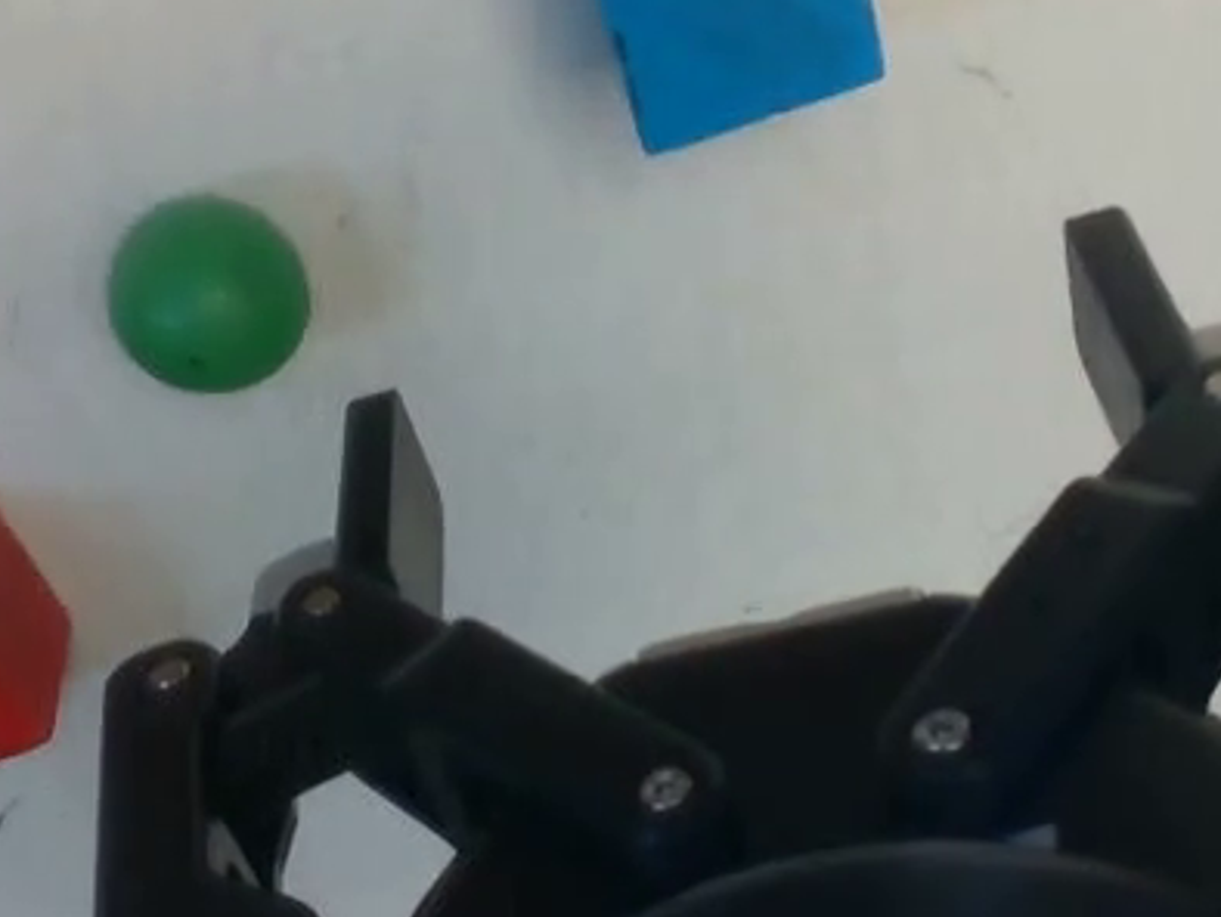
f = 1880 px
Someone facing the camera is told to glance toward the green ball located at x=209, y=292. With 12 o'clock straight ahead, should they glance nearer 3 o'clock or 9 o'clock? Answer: 3 o'clock
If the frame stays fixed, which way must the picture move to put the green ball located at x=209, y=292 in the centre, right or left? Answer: right
